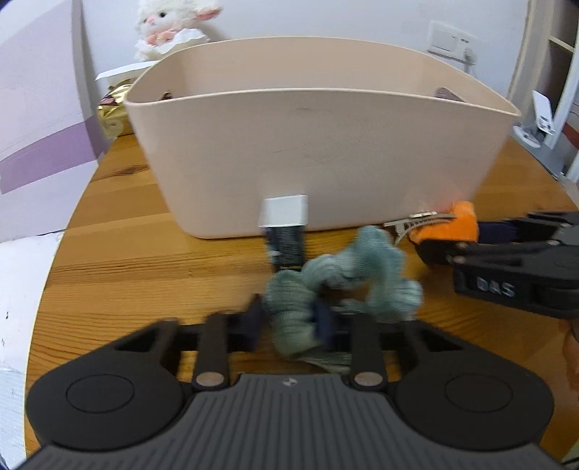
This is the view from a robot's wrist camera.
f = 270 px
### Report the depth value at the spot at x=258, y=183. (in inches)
5.9

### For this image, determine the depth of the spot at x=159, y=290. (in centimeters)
17.2

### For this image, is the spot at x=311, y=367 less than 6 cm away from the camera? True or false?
false

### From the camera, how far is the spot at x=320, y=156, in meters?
0.139

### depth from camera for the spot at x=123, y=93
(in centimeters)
30.0

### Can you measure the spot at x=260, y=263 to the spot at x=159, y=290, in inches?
3.0

